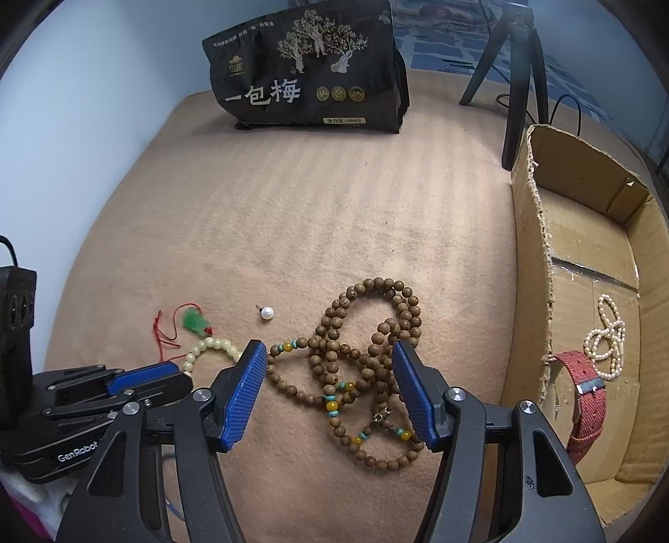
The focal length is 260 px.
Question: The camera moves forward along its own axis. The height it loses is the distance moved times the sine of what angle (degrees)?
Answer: 62°

